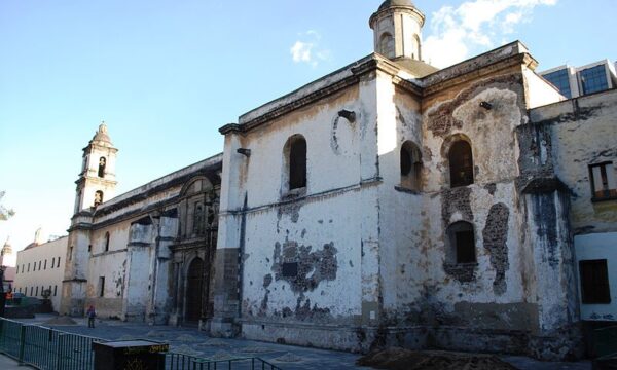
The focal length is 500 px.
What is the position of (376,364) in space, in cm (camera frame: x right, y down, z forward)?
(142, 373, 1050)

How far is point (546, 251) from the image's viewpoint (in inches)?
445

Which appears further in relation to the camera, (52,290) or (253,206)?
(52,290)

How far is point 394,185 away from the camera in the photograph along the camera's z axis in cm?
1382

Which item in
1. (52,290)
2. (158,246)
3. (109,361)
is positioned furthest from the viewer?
(52,290)

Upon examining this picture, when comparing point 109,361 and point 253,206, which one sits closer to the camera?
point 109,361

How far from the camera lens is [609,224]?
11.2 m

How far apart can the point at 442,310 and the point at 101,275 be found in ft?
81.5

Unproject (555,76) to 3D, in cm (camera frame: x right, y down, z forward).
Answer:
(2619, -1149, 5344)

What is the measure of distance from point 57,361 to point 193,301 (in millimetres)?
14437

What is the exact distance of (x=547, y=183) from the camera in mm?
11719

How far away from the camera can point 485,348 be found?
12531mm

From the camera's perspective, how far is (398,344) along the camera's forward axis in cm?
1267

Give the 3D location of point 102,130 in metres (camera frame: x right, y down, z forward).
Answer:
(-15.29, -4.08, 37.41)

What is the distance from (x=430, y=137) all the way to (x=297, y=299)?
631 centimetres

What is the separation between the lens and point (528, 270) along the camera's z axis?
12.1 m

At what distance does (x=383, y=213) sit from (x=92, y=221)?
28027mm

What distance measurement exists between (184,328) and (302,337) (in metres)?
9.11

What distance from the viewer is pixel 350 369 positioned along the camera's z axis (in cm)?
1018

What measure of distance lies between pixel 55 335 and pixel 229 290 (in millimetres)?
8798

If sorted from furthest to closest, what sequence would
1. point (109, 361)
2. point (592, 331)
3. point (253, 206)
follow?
point (253, 206) > point (592, 331) > point (109, 361)

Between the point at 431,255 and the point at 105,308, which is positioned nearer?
the point at 431,255

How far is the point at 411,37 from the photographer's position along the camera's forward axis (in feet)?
65.9
